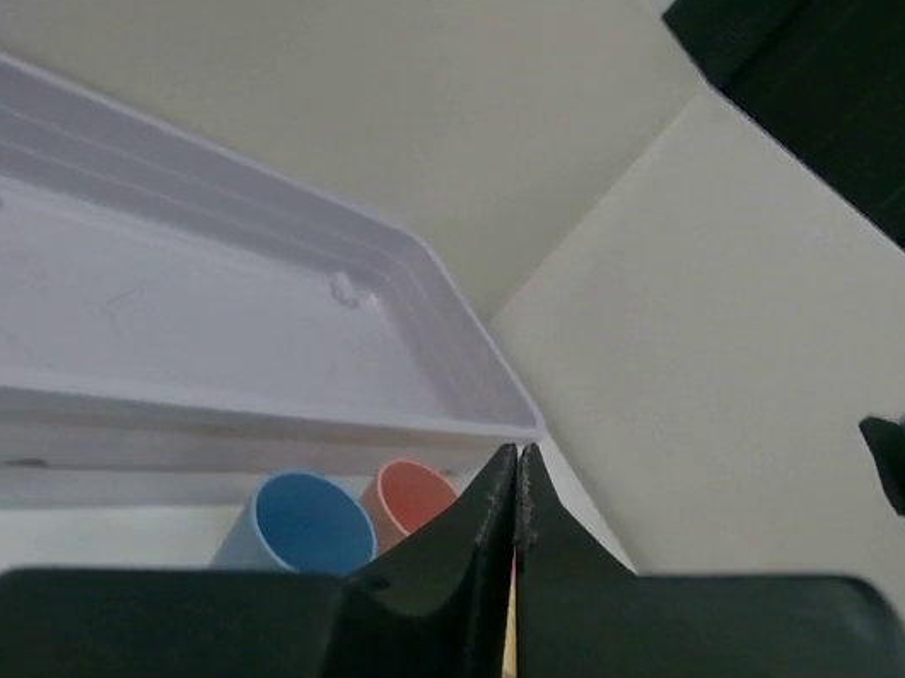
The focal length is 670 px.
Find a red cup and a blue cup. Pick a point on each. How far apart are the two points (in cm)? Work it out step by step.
Red cup: at (408, 494), depth ≈ 54.6 cm
Blue cup: at (301, 525), depth ≈ 45.9 cm
Gap across the image ≈ 5.7 cm
Depth gap = 54.6 − 45.9 = 8.7 cm
Total distance = √(gap across the image² + depth gap²) = √(5.7² + 8.7²) = 10.4 cm
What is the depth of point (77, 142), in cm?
63.3
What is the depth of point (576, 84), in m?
0.92
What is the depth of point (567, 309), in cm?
112.5
